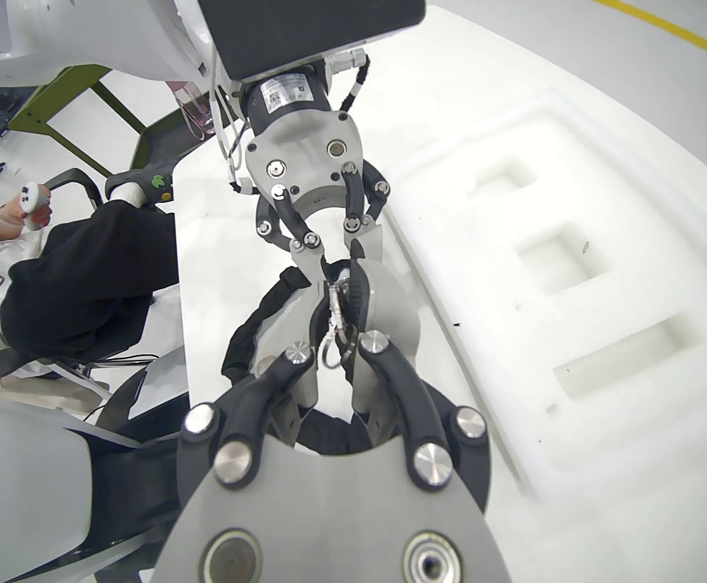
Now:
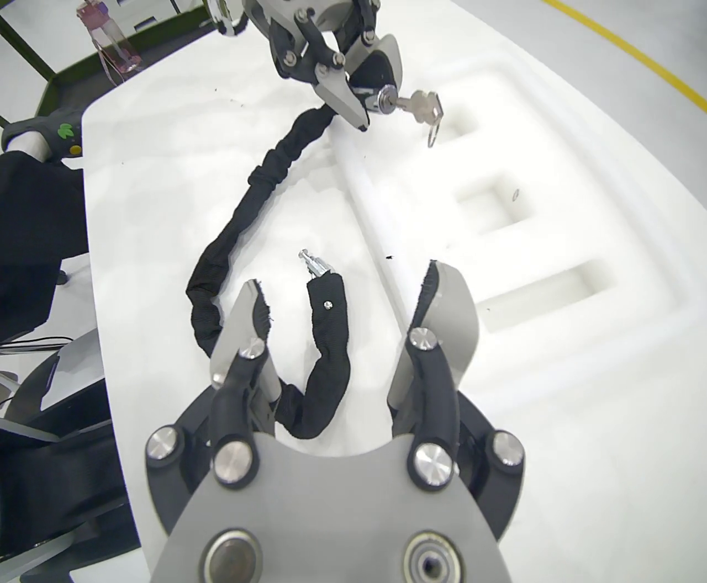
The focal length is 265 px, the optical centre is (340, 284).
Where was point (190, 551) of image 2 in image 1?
on the gripper
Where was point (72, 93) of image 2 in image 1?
[160, 143]
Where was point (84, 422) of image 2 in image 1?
[163, 431]
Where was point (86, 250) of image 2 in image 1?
[176, 282]
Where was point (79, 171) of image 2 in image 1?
[171, 215]
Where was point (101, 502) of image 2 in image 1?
[171, 508]
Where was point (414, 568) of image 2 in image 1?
on the gripper
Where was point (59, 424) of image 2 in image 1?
[143, 432]
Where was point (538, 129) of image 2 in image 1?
[600, 171]
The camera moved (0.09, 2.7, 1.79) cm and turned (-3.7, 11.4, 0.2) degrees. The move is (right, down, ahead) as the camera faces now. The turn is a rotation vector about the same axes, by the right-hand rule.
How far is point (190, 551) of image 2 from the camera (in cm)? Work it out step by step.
In image 1: it moves with the camera, so can't triangulate
Depth ≈ 4.6 cm
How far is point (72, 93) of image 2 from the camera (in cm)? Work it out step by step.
In image 1: (160, 143)
Lens distortion: too large to triangulate
Depth ≈ 78.1 cm
